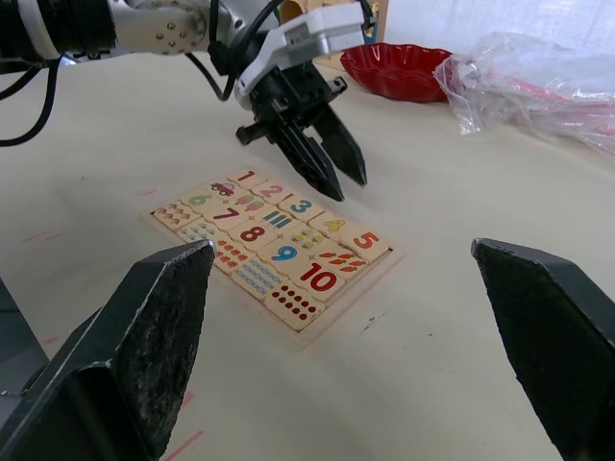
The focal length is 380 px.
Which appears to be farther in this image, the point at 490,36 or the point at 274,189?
the point at 490,36

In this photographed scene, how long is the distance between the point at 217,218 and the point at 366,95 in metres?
0.378

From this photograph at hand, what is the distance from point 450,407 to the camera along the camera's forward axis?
0.208 meters

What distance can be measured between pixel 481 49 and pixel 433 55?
10.3cm

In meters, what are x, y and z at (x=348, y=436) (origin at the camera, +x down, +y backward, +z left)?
(0.109, -0.194, -0.022)

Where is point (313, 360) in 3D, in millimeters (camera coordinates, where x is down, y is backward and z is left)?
(82, -230, -4)

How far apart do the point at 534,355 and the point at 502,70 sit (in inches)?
21.78

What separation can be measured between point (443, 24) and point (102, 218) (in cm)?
78.1

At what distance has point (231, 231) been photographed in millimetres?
318

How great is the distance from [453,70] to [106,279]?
1.767ft

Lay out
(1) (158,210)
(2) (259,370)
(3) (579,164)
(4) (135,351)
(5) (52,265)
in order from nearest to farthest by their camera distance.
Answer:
(4) (135,351) → (2) (259,370) → (5) (52,265) → (1) (158,210) → (3) (579,164)

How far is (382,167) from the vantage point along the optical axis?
0.418 metres

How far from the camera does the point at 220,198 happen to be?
357 mm

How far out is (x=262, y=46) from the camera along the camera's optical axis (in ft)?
0.892

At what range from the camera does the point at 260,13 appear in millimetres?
287

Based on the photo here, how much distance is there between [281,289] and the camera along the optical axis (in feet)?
0.885

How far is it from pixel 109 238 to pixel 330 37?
23.5 cm

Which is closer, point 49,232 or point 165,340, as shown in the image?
point 165,340

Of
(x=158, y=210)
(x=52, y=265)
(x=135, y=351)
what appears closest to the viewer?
(x=135, y=351)

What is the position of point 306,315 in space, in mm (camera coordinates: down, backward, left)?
(60, -253, 0)

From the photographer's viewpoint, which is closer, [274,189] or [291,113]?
[291,113]

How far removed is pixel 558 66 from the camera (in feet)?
1.616

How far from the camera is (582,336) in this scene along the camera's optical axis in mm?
61
